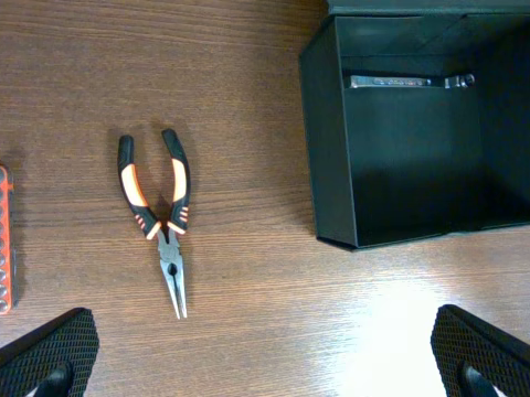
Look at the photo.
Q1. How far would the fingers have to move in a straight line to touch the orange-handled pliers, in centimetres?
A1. Approximately 23 cm.

